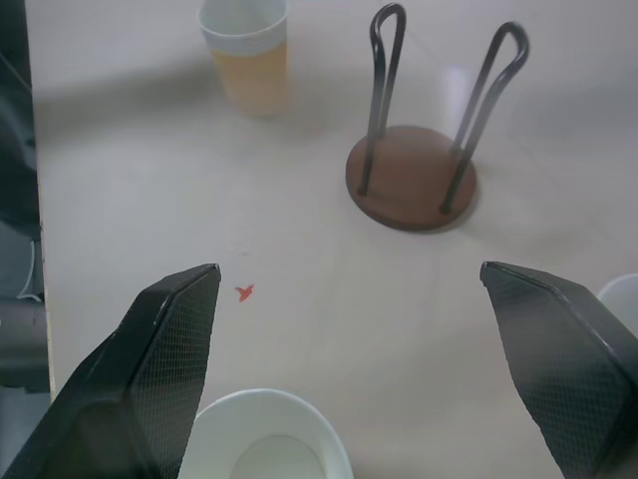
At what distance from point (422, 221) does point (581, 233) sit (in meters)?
0.124

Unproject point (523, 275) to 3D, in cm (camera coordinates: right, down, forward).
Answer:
(4.6, 0.8, 8.5)

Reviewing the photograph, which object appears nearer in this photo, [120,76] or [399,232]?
[399,232]

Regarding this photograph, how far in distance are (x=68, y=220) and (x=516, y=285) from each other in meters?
0.329

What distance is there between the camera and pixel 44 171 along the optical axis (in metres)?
0.335

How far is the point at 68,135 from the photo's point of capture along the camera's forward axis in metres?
0.356

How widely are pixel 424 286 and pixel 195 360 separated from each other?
0.221 m

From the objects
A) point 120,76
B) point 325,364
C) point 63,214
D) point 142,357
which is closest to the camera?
point 142,357

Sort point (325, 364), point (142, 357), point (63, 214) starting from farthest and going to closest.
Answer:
point (63, 214) > point (325, 364) > point (142, 357)

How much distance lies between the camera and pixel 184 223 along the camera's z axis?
0.306 m

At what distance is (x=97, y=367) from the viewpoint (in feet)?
0.199

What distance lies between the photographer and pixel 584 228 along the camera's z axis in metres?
0.301

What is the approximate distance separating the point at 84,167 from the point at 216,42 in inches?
6.16

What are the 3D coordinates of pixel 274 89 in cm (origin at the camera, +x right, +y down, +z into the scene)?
(-3.5, -13.4, 35.1)

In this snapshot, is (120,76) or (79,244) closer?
(79,244)

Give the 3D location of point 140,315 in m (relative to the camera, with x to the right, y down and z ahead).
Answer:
(-0.031, 0.014, 0.070)

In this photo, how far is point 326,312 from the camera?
26.9 cm

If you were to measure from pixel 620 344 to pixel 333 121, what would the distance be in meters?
0.324

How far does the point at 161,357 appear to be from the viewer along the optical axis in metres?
0.067

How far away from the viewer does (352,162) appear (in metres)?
0.330

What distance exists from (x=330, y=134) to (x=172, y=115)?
14.9 centimetres

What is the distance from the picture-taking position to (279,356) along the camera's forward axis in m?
0.254
